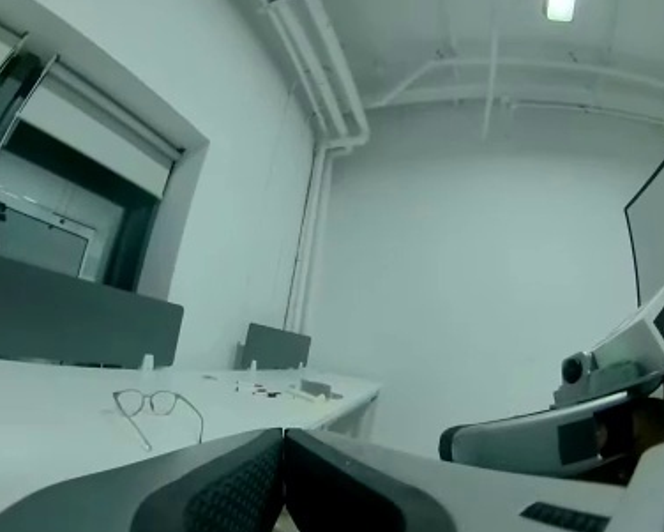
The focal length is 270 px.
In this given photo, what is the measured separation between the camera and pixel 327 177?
2489mm

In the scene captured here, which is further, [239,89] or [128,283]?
[239,89]

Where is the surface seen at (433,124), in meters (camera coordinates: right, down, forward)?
(1.009, -1.376, 2.490)

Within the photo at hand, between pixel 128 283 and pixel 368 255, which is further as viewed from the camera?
pixel 368 255

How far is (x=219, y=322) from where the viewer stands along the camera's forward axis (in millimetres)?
1247

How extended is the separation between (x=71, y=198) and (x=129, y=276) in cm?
50.1

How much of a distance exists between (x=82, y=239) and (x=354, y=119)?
8.210 ft

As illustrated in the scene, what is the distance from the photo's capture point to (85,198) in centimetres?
97.4

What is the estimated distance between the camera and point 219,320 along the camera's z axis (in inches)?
49.09

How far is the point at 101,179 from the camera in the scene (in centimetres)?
103.5

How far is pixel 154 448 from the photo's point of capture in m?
0.302

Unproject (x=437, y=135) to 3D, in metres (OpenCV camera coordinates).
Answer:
(1.010, -1.238, 2.437)

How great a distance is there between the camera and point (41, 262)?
76.5 cm

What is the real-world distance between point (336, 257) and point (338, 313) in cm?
49.1

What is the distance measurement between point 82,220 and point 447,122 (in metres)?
2.980

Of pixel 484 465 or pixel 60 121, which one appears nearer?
pixel 484 465

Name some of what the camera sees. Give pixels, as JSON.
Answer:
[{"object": "glasses", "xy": [154, 410]}]

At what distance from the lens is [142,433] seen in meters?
0.326
